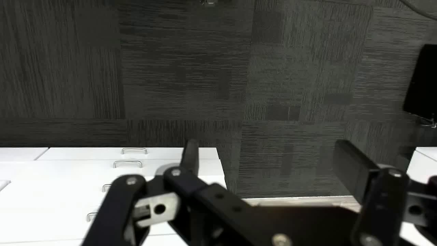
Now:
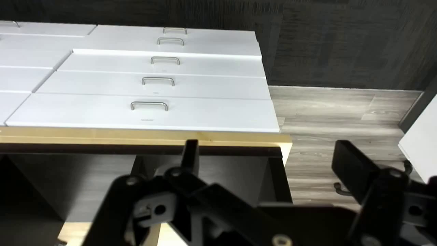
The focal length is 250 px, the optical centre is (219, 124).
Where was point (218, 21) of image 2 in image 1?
[180, 138]
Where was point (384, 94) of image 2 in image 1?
[350, 200]
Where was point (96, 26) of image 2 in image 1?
[48, 149]
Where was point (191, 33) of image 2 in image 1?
[151, 153]
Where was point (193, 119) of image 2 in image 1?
out of view
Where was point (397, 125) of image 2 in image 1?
hidden
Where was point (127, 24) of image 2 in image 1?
[84, 144]
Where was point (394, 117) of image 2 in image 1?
hidden
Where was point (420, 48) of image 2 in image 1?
[369, 155]
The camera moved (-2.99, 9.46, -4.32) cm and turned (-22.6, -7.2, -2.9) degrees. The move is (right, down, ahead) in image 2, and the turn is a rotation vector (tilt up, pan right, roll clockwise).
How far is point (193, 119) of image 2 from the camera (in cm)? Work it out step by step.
In image 1: out of view, so can't triangulate
Depth by eye ≈ 74.7 cm
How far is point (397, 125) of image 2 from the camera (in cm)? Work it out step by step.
In image 1: hidden, so can't triangulate
Depth by eye ≈ 190.5 cm
